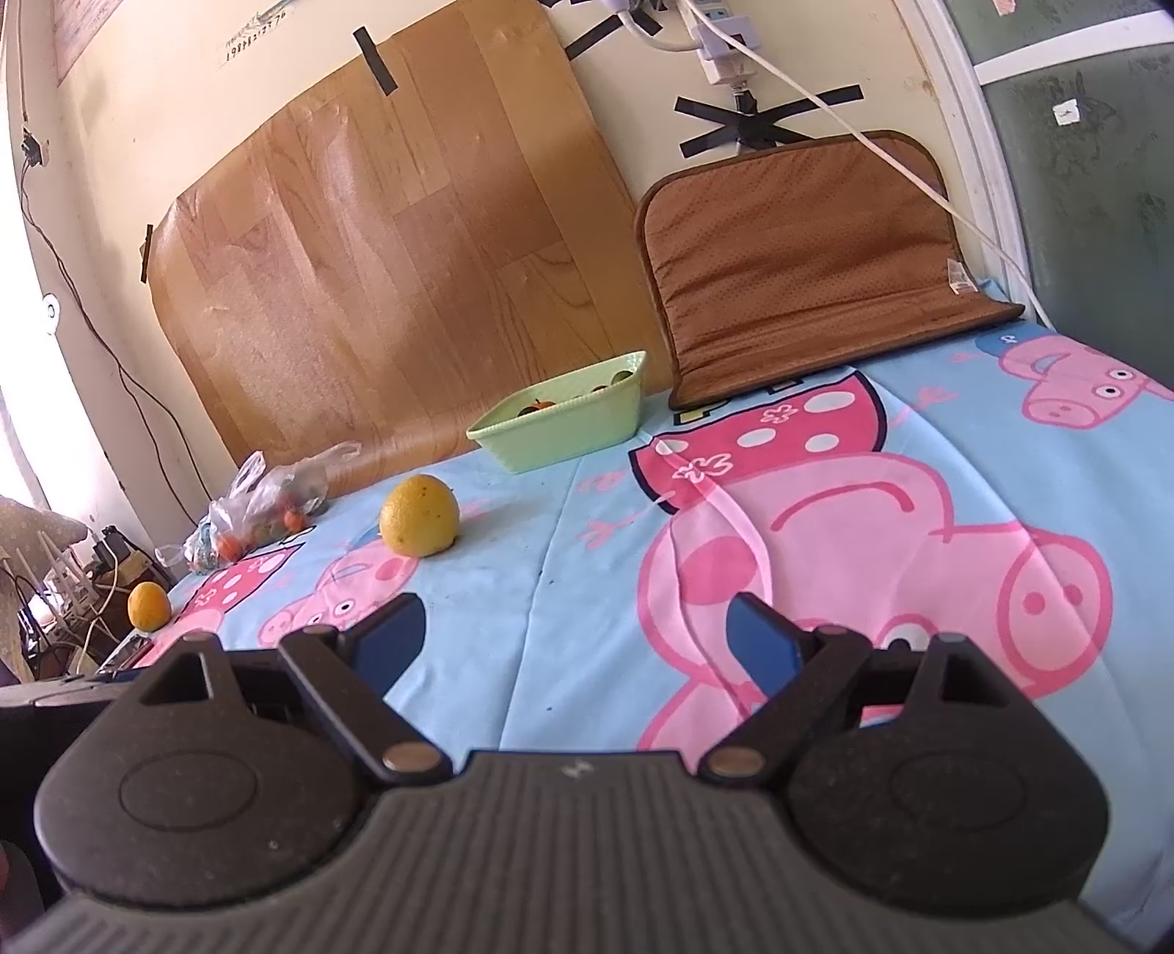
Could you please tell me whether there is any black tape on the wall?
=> Yes, there is.
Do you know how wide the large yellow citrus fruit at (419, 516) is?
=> 2.4 inches
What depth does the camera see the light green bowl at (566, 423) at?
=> 18.3 inches
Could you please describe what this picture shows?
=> A dark gripper reaches over a surface covered with a blue cloth printed with pink cartoon pigs, with a yellow fruit, a light green basket, a clear plastic bag and a brown padded mat near a wall.
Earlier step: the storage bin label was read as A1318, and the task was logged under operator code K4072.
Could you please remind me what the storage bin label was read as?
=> A1318
